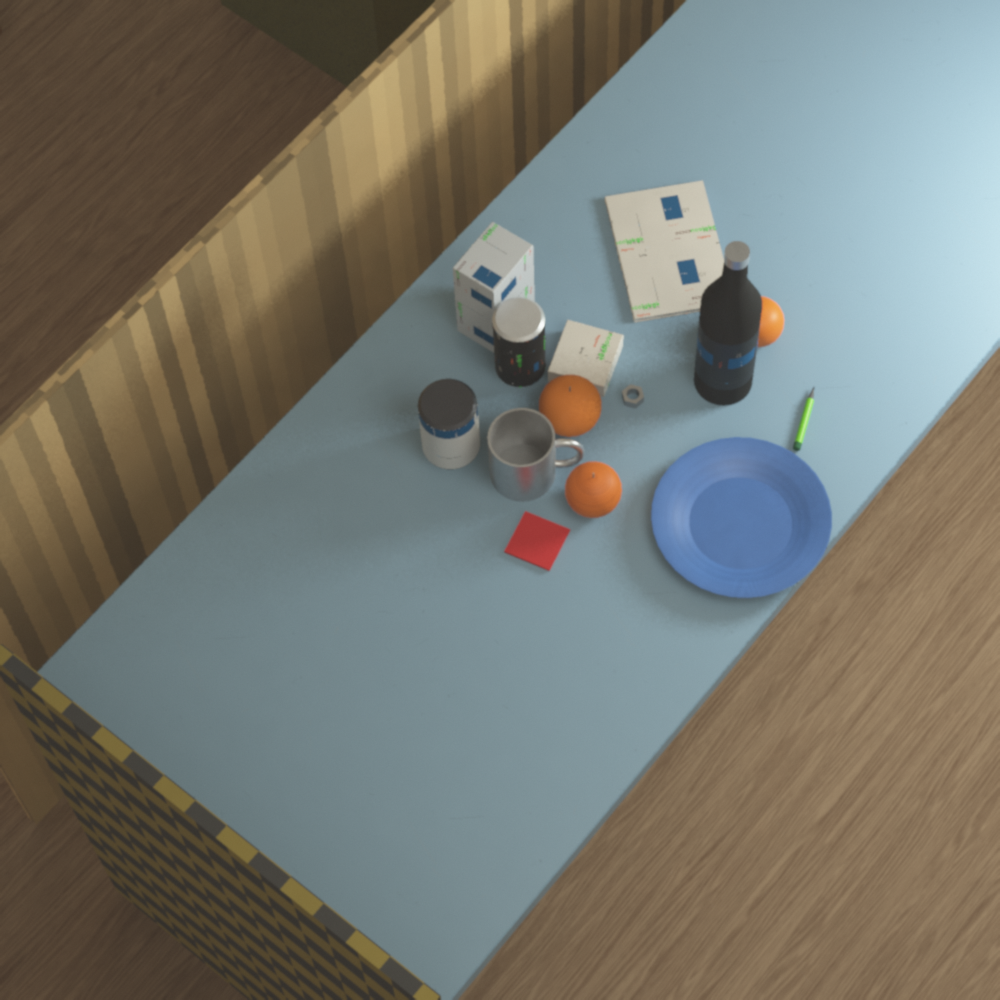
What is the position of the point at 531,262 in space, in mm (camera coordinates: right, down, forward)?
(40, -302, 3028)

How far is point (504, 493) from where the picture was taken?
118.06 inches

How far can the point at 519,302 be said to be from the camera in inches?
117.97

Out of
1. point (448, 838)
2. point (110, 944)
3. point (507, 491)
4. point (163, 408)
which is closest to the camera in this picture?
point (448, 838)

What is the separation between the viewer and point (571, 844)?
2.793 meters

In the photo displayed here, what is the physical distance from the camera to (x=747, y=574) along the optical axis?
9.647 ft

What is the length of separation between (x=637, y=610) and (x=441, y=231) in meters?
0.895

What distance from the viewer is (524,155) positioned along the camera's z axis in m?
3.684

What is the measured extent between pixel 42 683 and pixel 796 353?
1.051 metres

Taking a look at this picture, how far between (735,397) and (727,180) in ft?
1.143

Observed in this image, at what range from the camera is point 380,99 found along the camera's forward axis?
3.184m

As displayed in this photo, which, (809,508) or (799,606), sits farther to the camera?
(799,606)

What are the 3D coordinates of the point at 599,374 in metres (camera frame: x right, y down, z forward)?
(0.128, -0.161, 3.054)

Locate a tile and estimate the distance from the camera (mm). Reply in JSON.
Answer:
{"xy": [537, 541], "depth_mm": 2972}

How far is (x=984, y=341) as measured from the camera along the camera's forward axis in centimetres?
309.3

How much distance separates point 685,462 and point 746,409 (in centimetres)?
12.1

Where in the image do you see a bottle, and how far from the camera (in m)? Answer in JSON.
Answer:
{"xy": [728, 331], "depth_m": 2.899}

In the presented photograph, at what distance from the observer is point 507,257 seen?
2.992 meters

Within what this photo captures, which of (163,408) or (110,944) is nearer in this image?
(163,408)
